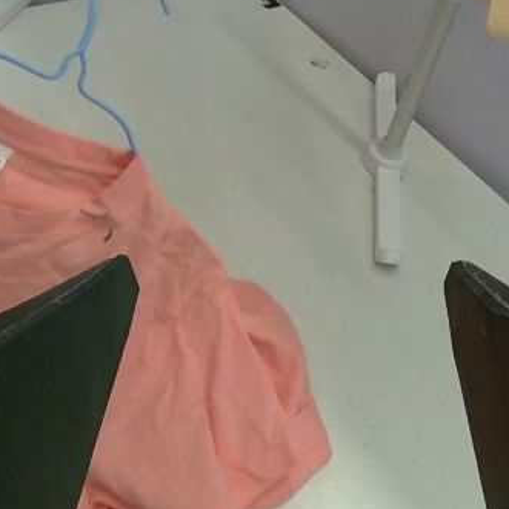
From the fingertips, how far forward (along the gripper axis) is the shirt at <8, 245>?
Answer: 16.8cm
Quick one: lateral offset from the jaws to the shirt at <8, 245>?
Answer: 21.5cm to the left
